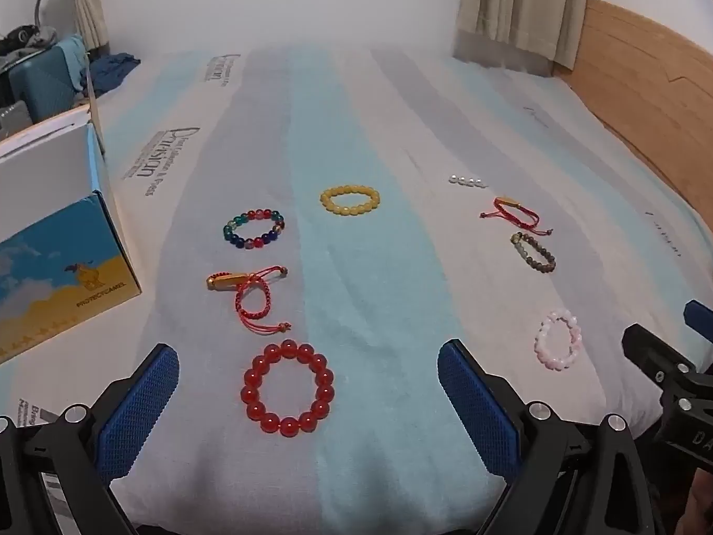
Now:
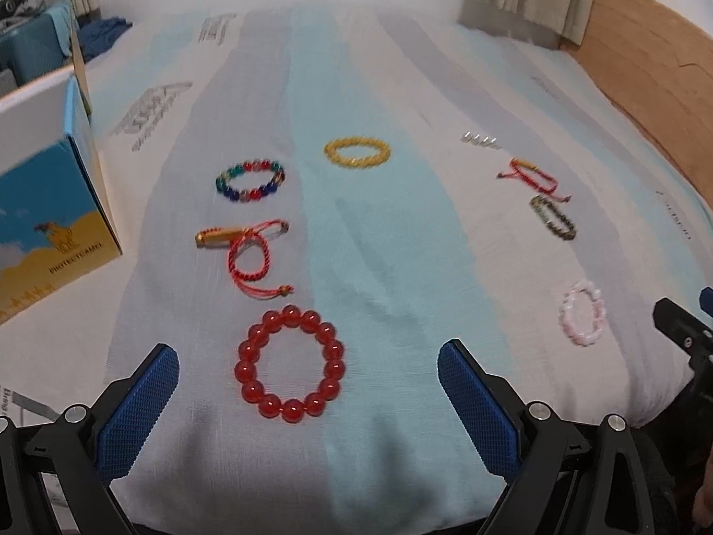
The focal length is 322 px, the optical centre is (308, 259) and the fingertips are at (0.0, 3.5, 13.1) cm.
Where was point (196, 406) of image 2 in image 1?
[206, 425]
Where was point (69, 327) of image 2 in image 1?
[95, 353]
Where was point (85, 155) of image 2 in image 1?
[108, 204]
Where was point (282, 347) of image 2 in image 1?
[281, 374]
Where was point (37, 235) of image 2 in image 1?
[67, 274]
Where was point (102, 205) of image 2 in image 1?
[125, 250]
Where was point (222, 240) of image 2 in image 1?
[229, 283]
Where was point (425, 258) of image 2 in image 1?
[406, 296]
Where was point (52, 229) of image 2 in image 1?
[80, 270]
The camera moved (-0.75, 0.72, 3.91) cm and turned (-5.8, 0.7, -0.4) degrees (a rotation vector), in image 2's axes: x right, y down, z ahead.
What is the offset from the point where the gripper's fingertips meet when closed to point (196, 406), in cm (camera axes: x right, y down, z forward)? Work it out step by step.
Match in image 1: (206, 425)
Lens distortion: too large to triangulate
Depth by eye ≈ 17.2 cm
Right of the camera ≈ -6.8 cm
Down from the camera ≈ 9.0 cm
From the fingertips = (right, down, depth) - fingertips = (-6.8, 9.0, 17.2) - (0.0, 3.5, 13.1) = (-6.8, 5.5, 4.1) cm
Is that point where the fingertips would close? no
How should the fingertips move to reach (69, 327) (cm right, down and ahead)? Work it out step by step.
Match in image 1: (95, 353)
Lens distortion: too large to triangulate
Depth by eye ≈ 19.2 cm
Right of the camera ≈ -18.3 cm
Down from the camera ≈ 5.2 cm
From the fingertips = (right, down, depth) - fingertips = (-18.3, 5.2, 19.2) - (0.0, 3.5, 13.1) = (-18.3, 1.7, 6.1) cm
Is that point where the fingertips would close? no
